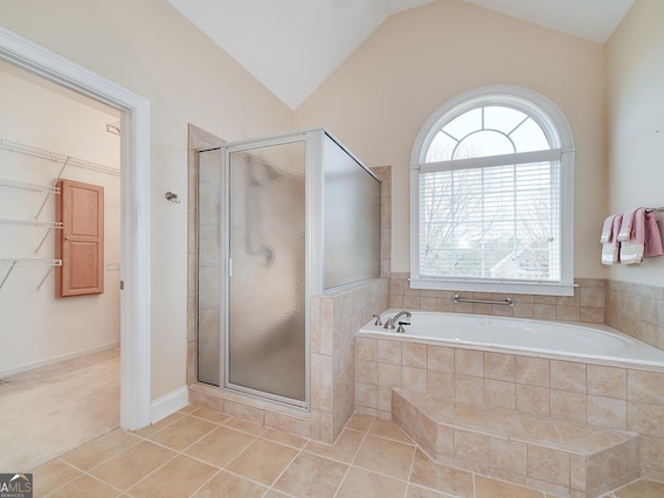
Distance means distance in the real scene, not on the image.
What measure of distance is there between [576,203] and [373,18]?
2.62 m

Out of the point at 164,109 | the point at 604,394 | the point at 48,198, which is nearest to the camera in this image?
the point at 604,394

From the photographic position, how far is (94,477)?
1.44 metres

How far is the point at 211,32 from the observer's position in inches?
90.4

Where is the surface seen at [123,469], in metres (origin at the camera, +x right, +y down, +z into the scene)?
(-1.06, 1.12, 1.50)

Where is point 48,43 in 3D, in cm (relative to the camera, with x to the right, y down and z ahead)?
(-138, -100, 144)

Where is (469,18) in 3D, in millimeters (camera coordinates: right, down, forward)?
(1305, -2186, 2769)

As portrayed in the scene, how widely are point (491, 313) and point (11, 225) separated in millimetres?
4435

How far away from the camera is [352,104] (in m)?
3.22

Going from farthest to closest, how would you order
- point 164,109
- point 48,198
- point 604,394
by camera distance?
1. point 48,198
2. point 164,109
3. point 604,394

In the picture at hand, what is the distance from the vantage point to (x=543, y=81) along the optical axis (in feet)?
8.41

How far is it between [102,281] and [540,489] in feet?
13.8

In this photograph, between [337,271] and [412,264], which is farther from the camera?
[412,264]

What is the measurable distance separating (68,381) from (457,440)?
10.1 ft

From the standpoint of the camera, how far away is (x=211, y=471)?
1.50m

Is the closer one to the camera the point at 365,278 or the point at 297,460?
the point at 297,460

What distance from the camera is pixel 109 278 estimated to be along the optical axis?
3.47 m

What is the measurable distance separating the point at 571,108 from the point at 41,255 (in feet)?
16.5

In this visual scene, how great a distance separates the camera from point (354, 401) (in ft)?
6.89

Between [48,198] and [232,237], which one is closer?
[232,237]

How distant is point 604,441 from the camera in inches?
56.3

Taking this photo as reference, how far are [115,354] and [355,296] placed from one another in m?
2.95

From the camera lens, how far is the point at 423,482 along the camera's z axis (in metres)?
1.43
